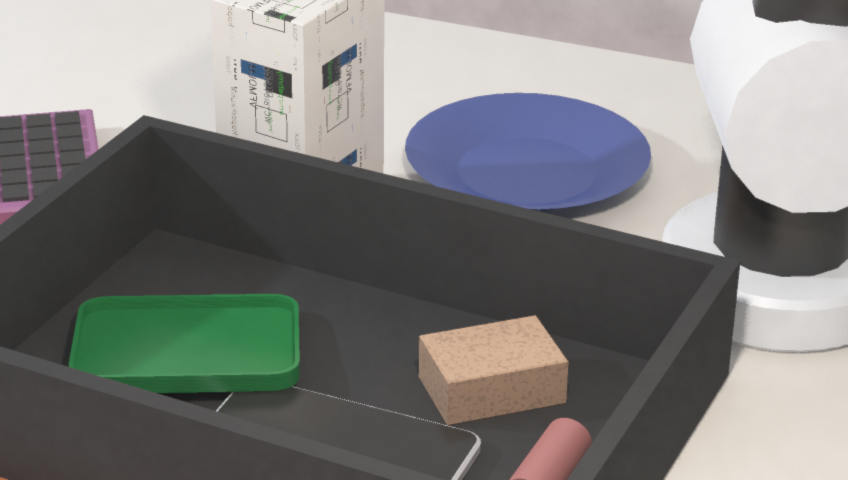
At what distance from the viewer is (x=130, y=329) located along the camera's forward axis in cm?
118.8

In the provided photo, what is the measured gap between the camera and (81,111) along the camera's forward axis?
4.628ft

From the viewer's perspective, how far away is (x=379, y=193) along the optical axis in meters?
1.21

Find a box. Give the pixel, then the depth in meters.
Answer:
(492, 369), 1.121 meters

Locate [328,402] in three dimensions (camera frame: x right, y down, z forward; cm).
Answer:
(-5.1, 8.8, 112.7)

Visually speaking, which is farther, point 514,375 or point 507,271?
point 507,271

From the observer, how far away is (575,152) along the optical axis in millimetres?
1396

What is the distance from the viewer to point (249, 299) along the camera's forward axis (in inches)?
47.72

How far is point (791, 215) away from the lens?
3.882 feet

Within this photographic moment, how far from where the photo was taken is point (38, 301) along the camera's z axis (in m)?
1.19

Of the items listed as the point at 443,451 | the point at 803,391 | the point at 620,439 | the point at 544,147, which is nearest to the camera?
the point at 620,439

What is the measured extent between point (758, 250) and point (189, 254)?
0.34m

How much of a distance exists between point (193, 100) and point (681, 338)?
1.680ft

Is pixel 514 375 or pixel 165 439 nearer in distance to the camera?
pixel 165 439

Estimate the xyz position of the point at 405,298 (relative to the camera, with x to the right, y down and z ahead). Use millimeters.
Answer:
(-11, 34, 1234)

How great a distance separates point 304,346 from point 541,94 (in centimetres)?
32.8

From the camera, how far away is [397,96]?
4.832 ft

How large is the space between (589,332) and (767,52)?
7.52 inches
